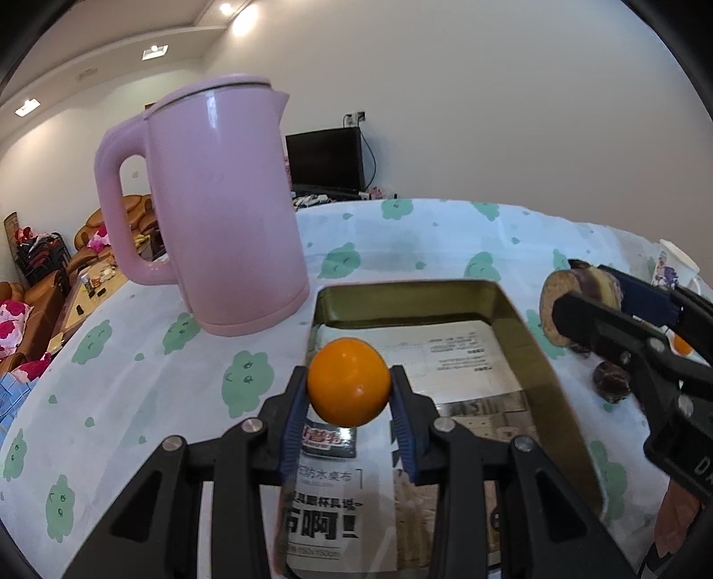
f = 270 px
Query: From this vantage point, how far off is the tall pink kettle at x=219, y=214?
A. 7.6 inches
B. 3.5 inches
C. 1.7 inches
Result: A.
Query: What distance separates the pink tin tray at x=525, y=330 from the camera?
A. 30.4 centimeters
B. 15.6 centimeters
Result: B.
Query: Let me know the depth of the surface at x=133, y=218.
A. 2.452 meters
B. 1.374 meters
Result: A.
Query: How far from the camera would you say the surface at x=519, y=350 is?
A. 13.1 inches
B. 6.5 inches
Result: B.
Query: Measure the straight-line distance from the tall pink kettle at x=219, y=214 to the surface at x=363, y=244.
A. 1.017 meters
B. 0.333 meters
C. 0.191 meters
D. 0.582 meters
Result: C.
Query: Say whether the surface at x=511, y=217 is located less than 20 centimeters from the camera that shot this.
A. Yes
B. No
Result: B.
